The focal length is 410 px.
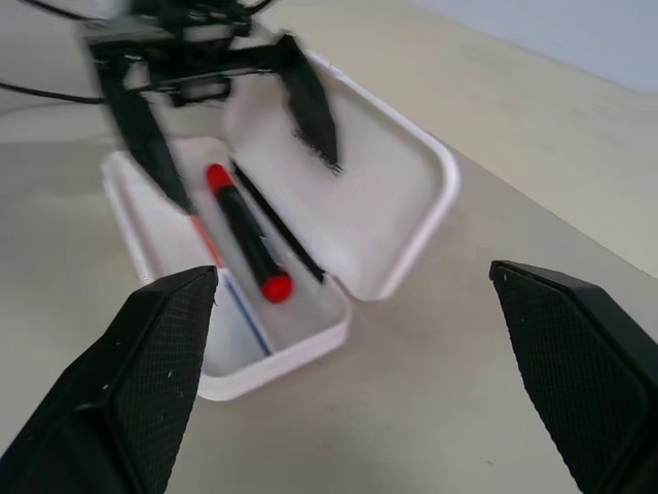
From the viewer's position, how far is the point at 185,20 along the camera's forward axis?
0.18m

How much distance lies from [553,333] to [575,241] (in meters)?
0.26

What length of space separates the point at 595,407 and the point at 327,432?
0.439 feet

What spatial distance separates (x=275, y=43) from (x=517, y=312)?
0.651 feet

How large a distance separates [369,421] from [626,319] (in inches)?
5.46

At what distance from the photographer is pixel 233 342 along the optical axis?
0.683 feet

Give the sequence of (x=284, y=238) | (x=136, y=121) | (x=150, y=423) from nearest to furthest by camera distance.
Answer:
(x=150, y=423), (x=136, y=121), (x=284, y=238)

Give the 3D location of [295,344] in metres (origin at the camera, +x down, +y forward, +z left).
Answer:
(0.049, 0.206, 0.013)

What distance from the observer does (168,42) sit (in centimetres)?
18.8

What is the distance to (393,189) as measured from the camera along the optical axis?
207mm

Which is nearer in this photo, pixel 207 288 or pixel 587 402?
pixel 587 402

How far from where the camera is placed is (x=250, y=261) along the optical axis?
0.24 m

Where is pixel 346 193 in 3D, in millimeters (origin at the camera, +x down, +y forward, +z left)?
(-31, 232, -14)

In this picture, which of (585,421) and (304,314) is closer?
(585,421)

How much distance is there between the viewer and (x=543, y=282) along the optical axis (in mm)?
81

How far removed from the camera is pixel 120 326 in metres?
0.07

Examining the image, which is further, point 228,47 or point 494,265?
point 228,47

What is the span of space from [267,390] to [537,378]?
13.5cm

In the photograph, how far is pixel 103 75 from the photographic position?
0.18 metres

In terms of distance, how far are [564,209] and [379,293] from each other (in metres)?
0.20

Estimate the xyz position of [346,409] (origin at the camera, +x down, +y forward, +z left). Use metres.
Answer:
(0.075, 0.188, -0.012)

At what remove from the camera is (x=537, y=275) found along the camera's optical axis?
3.31 inches

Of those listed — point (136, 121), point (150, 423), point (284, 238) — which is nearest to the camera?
point (150, 423)
